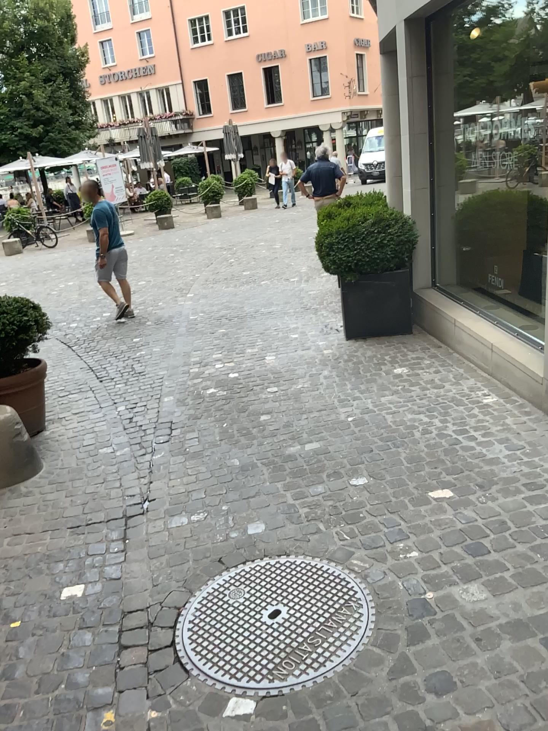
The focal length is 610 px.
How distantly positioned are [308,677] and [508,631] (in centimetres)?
67

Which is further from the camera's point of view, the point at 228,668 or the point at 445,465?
the point at 445,465

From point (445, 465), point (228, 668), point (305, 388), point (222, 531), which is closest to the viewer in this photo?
point (228, 668)

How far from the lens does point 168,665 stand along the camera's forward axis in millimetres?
2084

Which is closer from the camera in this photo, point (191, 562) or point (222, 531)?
point (191, 562)

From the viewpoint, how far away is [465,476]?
9.76 feet

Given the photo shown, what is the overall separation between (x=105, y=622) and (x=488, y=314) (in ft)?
11.5

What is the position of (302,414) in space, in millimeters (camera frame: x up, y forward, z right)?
(-377, 4051, 199)

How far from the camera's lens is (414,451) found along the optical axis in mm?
3311

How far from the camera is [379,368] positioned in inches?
185

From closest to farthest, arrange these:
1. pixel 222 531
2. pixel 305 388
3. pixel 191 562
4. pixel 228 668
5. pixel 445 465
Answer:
pixel 228 668 → pixel 191 562 → pixel 222 531 → pixel 445 465 → pixel 305 388

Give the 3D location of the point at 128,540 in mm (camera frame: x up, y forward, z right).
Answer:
(-863, 2875, -684)

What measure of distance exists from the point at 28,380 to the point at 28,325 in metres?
0.39

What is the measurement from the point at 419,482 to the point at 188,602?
1.26m

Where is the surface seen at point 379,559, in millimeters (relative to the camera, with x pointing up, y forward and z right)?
(-822, 2467, 434)

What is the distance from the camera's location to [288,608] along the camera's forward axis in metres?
2.27

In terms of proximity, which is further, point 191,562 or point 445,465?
point 445,465

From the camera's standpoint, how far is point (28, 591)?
2.54 m

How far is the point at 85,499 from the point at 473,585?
2062 mm

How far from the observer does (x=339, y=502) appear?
9.62 feet

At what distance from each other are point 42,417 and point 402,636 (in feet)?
10.9

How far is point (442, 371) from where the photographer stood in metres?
4.48

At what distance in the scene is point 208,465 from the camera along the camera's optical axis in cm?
354
